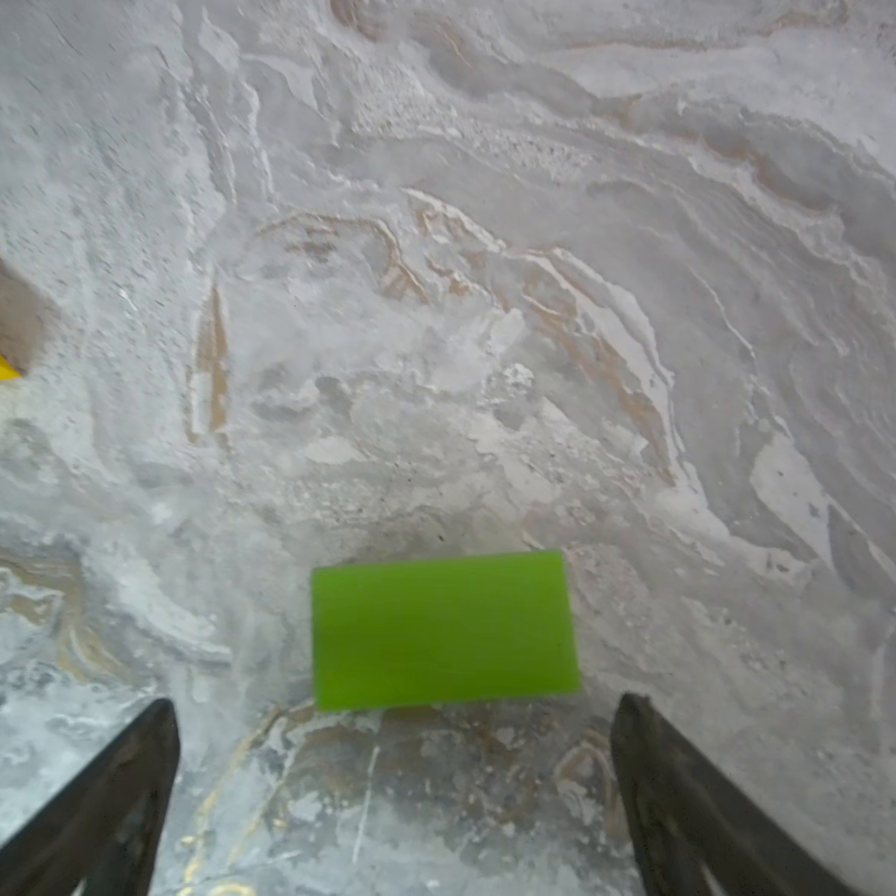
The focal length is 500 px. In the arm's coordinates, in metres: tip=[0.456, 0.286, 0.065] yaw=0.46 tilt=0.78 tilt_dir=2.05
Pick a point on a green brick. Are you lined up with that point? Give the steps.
Green brick: pixel (444, 627)
Where the gripper would land, going straight down: (403, 711)
Error right in the picture: about 0.009 m
Error up in the picture: about 0.017 m
Picture right, in the arm's axes = (cos(yaw), sin(yaw)) = (cos(0.46), sin(0.46)) = (0.896, 0.444)
Picture up, in the arm's axes = (-sin(yaw), cos(yaw)) = (-0.444, 0.896)
Move = error right * picture right + error up * picture up = 0.009 * (0.896, 0.444) + 0.017 * (-0.444, 0.896) = (0.001, 0.019) m
Goal = tip + move = (0.456, 0.286) + (0.001, 0.019) = (0.457, 0.305) m
Distance to move = sqrt(0.001^2 + 0.019^2) = 0.019 m
Lined up (within 0.02 m)? 0.019 < 0.02, so yes
